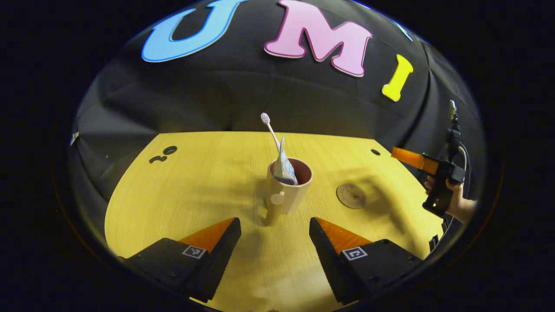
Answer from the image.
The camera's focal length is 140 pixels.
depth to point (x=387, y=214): 26cm
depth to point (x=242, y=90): 36cm
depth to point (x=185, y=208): 23cm
